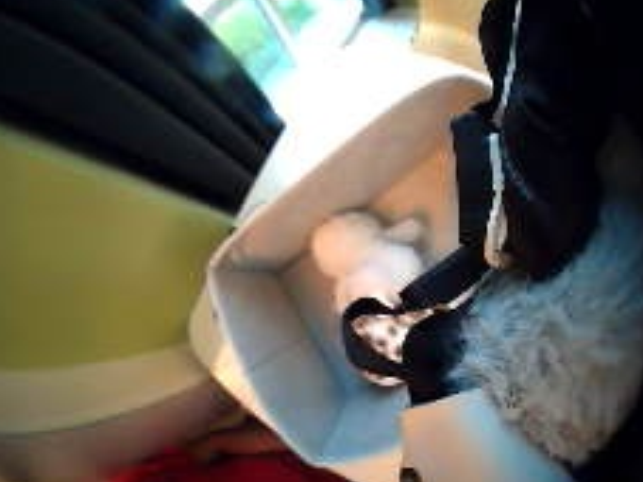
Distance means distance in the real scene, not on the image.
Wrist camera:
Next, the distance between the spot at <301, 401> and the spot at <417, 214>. Somewhere around 29.7 centimetres.
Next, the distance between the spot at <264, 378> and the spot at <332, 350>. Somewhere around 13.8 centimetres.
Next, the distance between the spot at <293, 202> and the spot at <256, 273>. Somewhere around 13.4 centimetres.
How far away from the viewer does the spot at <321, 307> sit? Maybe 34.1 centimetres.
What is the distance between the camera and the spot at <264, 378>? That's 21.2 centimetres.
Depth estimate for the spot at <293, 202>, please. Depth: 23.3 centimetres.
